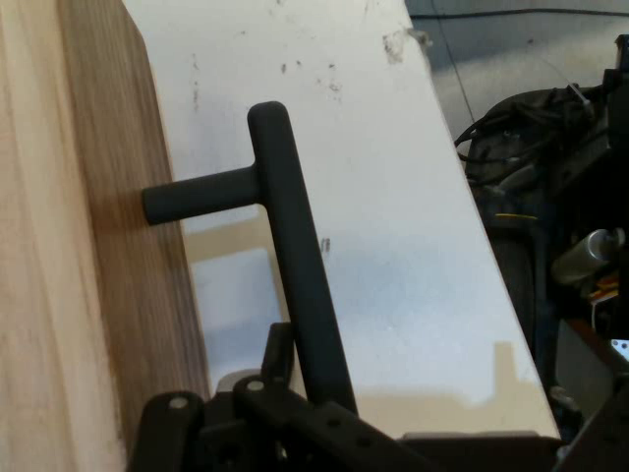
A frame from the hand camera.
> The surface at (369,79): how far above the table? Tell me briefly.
Measured up from the table, the surface at (369,79) is at 0.0 cm.
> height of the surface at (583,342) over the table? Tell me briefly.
Relative to the table, the height of the surface at (583,342) is 10.1 cm.
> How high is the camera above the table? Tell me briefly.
The lens's height over the table is 26.2 cm.
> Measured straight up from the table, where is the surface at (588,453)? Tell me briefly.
The surface at (588,453) is 15.4 cm above the table.
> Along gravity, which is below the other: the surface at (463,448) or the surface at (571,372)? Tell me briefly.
The one that's lower is the surface at (571,372).
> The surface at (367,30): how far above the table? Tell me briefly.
Measured up from the table, the surface at (367,30) is at 0.0 cm.
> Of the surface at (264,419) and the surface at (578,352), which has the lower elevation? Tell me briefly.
Of the surface at (264,419) and the surface at (578,352), the surface at (578,352) is lower.
